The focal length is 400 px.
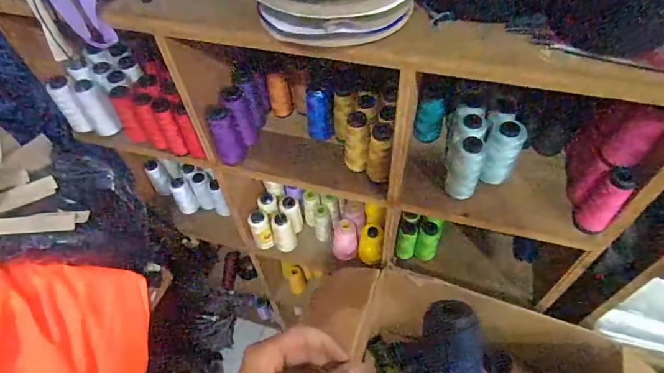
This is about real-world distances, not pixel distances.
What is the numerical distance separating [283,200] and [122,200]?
34.9 centimetres

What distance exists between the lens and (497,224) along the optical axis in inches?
26.56

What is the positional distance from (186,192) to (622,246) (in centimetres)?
93.1

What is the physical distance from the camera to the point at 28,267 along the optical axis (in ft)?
2.394

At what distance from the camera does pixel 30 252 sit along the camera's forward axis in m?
0.734

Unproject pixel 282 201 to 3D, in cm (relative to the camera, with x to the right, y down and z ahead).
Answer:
(-11.9, 3.5, 97.0)

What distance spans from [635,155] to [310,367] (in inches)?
20.08

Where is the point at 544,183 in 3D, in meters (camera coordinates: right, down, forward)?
(0.357, -0.005, 0.677)

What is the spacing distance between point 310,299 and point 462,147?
68.1 cm

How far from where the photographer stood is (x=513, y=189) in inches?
26.99

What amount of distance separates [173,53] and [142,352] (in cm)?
64.7

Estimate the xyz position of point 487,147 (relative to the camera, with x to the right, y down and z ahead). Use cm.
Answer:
(24.2, -6.2, 62.7)

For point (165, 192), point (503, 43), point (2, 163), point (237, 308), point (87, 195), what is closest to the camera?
point (503, 43)

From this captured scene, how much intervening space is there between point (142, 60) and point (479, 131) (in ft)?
2.086

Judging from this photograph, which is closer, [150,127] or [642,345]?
[150,127]

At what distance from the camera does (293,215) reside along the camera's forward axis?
0.948 meters

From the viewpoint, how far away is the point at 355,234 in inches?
37.27

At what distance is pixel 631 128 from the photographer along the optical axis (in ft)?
1.759

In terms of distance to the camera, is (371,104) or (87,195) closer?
(371,104)

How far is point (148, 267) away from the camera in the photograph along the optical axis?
897 millimetres

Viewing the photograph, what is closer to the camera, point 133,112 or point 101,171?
point 133,112

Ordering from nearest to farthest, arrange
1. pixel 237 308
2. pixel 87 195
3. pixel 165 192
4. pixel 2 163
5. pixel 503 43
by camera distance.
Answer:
pixel 503 43 → pixel 2 163 → pixel 87 195 → pixel 165 192 → pixel 237 308

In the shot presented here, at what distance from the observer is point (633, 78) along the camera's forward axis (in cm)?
40.6
